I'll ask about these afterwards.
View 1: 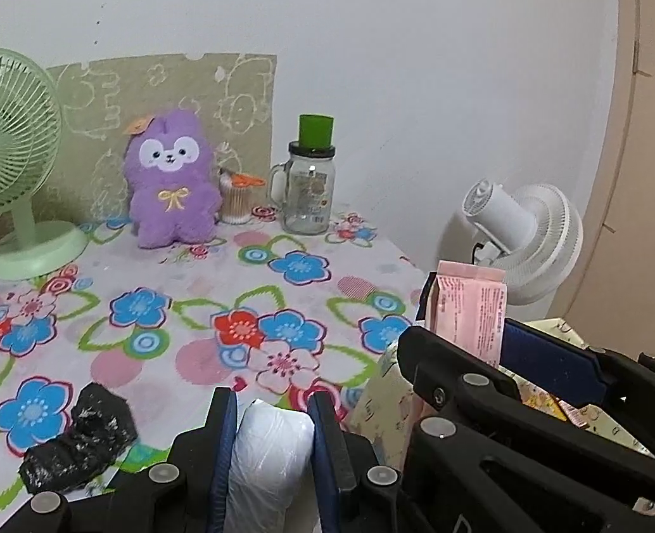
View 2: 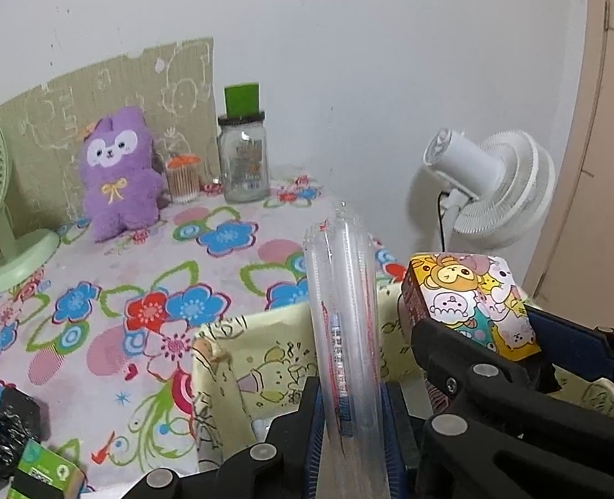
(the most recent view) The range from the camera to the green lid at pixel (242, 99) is 47 cm.
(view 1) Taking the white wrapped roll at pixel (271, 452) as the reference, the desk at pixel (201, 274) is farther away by 40 cm.
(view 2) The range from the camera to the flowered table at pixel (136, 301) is 35 cm.
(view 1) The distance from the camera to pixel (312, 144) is 58 cm.
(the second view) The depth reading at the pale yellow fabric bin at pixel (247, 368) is 18 cm.
